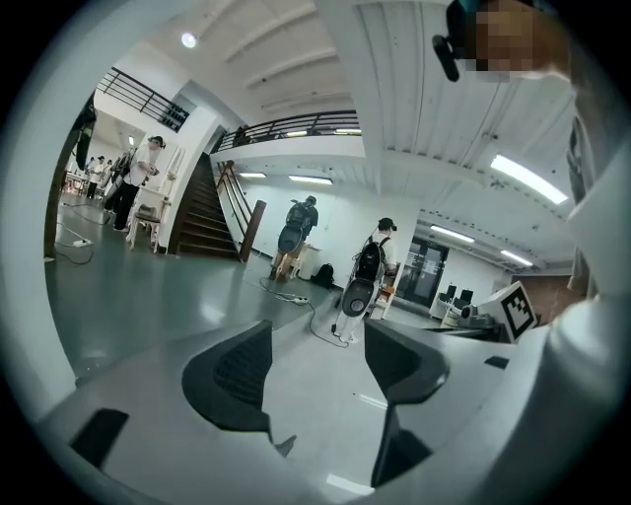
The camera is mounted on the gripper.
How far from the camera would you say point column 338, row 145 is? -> 7.6 ft.
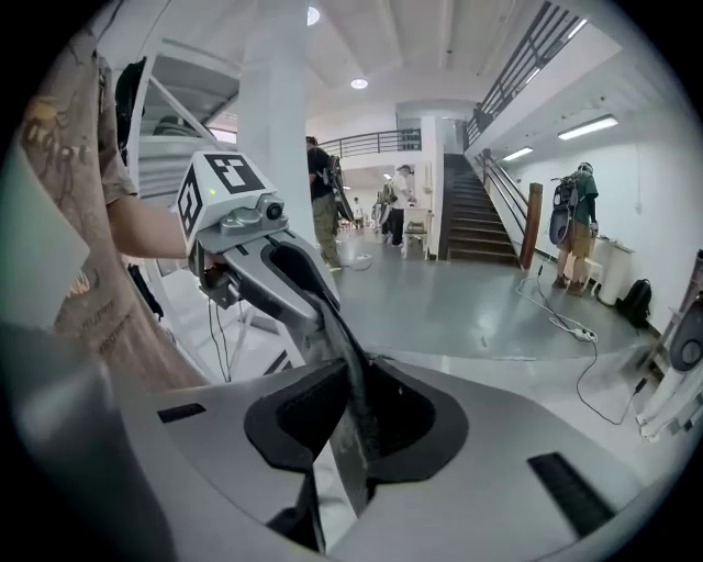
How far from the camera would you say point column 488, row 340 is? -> 2.8 ft.
